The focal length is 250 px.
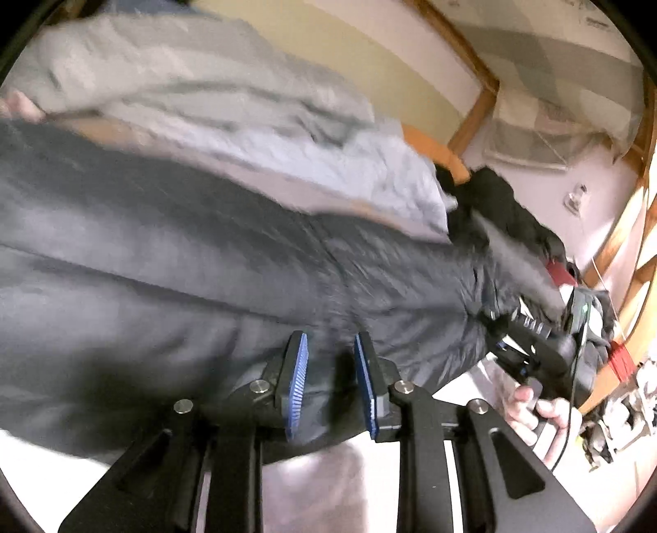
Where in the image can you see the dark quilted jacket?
(172,287)

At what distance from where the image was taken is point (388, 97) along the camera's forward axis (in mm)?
898

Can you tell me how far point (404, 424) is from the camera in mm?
62

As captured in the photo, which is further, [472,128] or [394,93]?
[472,128]

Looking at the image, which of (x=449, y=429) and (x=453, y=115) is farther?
(x=453, y=115)

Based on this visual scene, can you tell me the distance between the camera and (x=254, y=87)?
42.0cm

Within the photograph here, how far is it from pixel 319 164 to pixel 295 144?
0.06 m

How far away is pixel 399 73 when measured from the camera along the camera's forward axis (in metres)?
0.82

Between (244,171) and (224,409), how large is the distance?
398 millimetres

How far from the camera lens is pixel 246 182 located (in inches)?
14.00

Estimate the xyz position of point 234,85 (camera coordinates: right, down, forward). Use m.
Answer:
(-0.190, -0.393, 0.392)

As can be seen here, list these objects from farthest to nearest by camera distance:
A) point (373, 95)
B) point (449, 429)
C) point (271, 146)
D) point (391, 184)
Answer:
point (373, 95) > point (391, 184) > point (271, 146) > point (449, 429)

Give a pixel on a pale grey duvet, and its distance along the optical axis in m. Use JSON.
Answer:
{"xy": [255, 122], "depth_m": 0.440}

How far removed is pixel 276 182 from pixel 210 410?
1.311 feet

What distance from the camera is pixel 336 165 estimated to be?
472mm

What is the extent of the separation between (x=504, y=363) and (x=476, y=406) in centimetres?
21.7

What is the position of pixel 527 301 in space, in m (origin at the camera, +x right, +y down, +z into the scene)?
(0.384, 0.053, 0.368)

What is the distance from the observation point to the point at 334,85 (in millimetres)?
558

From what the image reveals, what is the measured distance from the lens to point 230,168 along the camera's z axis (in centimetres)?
36.7
